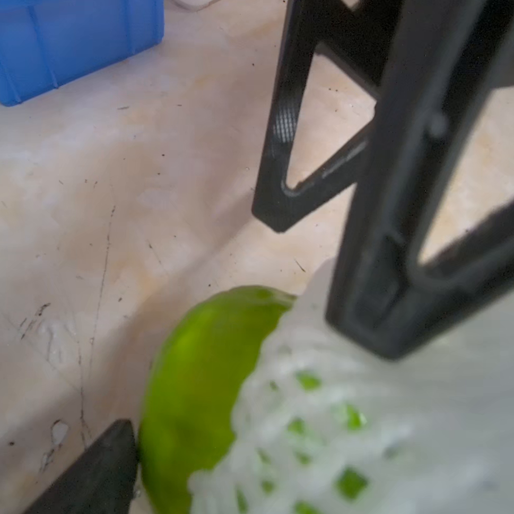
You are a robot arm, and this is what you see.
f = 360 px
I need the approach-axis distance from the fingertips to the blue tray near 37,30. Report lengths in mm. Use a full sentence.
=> The fingertips would draw even with the blue tray near 37,30 after a forward move of 153 mm.
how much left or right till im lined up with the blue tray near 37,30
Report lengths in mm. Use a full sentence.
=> I need to move sideways to line up with the blue tray near 37,30, and the move is 122 mm to the left.
